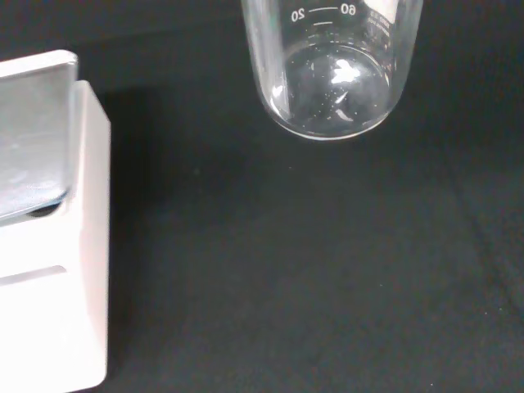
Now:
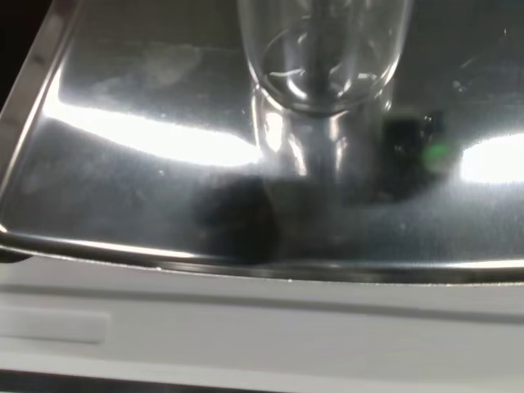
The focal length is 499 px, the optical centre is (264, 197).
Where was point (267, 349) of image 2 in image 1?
out of view
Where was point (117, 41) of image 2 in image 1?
out of view
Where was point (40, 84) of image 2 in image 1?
out of view
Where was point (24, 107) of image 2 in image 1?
out of view
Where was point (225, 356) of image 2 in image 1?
out of view
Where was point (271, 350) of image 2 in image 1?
out of view
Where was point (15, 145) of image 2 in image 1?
out of view
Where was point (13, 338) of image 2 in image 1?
out of view
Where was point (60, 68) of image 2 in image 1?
out of view
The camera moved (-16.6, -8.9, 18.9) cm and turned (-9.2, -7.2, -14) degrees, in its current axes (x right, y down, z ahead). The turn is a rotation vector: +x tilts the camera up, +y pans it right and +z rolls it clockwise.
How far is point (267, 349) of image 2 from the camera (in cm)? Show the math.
Match in image 1: out of view, so can't triangulate
Depth ≈ 13.1 cm
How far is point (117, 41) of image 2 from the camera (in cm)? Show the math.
Match in image 1: out of view, so can't triangulate
Depth ≈ 18.3 cm
